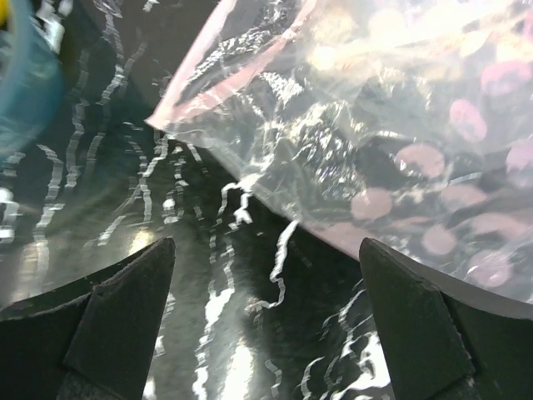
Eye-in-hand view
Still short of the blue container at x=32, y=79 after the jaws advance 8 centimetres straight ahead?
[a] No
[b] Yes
b
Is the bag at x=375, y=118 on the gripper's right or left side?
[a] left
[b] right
b
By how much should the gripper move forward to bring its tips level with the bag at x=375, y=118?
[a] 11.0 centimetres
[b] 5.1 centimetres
a
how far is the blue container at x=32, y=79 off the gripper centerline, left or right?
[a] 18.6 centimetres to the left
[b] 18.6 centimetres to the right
a
